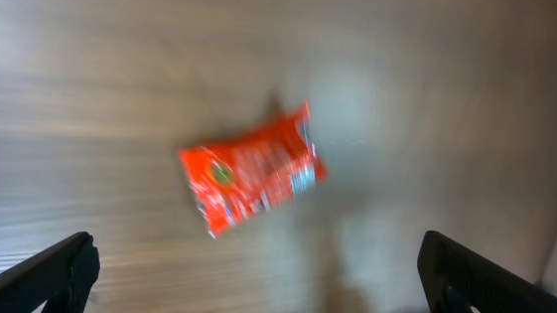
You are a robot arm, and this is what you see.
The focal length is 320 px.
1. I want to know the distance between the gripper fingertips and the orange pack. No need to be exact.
25 cm away.
